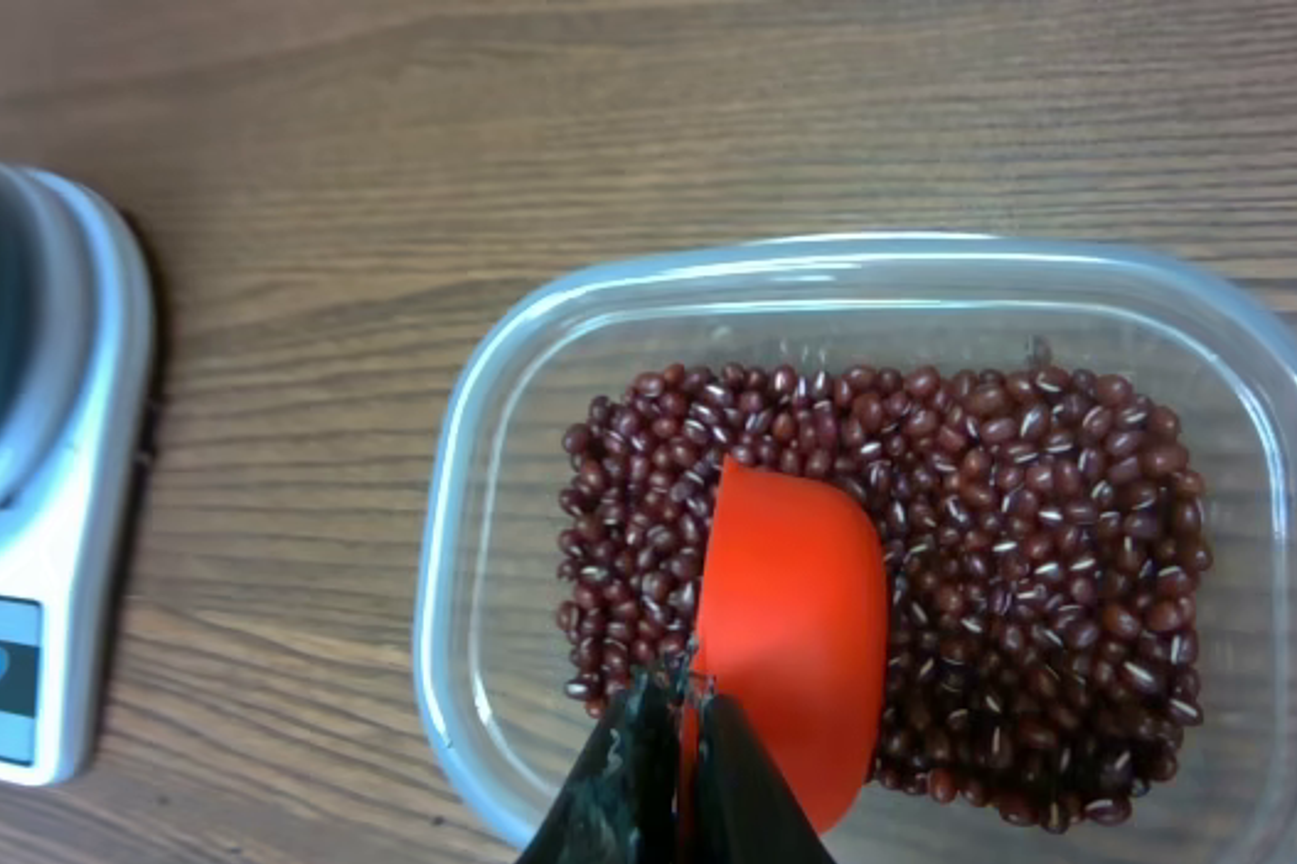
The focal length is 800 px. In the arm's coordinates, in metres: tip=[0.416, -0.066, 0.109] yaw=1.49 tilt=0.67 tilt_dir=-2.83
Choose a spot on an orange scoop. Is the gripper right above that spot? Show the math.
Orange scoop: at (793, 611)
Spot straight below the gripper: (834, 656)
Error right in the picture ~ 0.008 m (as if seen from straight overhead; perspective puts the point's pixel left of the landing spot)
Error up in the picture ~ 0.014 m
Picture right, in the arm's axes = (cos(yaw), sin(yaw)) = (cos(1.49), sin(1.49)) = (0.081, 0.997)
Picture up, in the arm's axes = (-sin(yaw), cos(yaw)) = (-0.997, 0.081)
Move = error right * picture right + error up * picture up = 0.008 * (0.081, 0.997) + 0.014 * (-0.997, 0.081) = (-0.013, 0.009) m
Target = tip + move = (0.416, -0.066) + (-0.013, 0.009) = (0.403, -0.057) m
Distance to move = sqrt((-0.013)**2 + 0.009**2) = 0.016 m
Lined up (within 0.02 m)? 0.016 < 0.02, so yes
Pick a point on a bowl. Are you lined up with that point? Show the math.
Bowl: at (887, 299)
Spot straight below the gripper: (834, 656)
Error right in the picture ~ 0.022 m
Error up in the picture ~ 0.069 m
Picture right, in the arm's axes = (cos(yaw), sin(yaw)) = (cos(1.49), sin(1.49)) = (0.081, 0.997)
Picture up, in the arm's axes = (-sin(yaw), cos(yaw)) = (-0.997, 0.081)
Move = error right * picture right + error up * picture up = 0.022 * (0.081, 0.997) + 0.069 * (-0.997, 0.081) = (-0.067, 0.028) m
Target = tip + move = (0.416, -0.066) + (-0.067, 0.028) = (0.349, -0.038) m
Distance to move = sqrt((-0.067)**2 + 0.028**2) = 0.073 m
Lined up (within 0.02 m)? 0.073 >= 0.02, so no
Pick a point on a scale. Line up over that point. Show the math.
Scale: at (23, 528)
Spot straight below the gripper: (834, 656)
Error right in the picture ~ -0.277 m
Error up in the picture ~ 0.037 m
Picture right, in the arm's axes = (cos(yaw), sin(yaw)) = (cos(1.49), sin(1.49)) = (0.081, 0.997)
Picture up, in the arm's axes = (-sin(yaw), cos(yaw)) = (-0.997, 0.081)
Move = error right * picture right + error up * picture up = -0.277 * (0.081, 0.997) + 0.037 * (-0.997, 0.081) = (-0.059, -0.273) m
Target = tip + move = (0.416, -0.066) + (-0.059, -0.273) = (0.357, -0.339) m
Distance to move = sqrt((-0.059)**2 + (-0.273)**2) = 0.279 m
Lined up to begin with (within 0.02 m)? 0.279 >= 0.02, so no
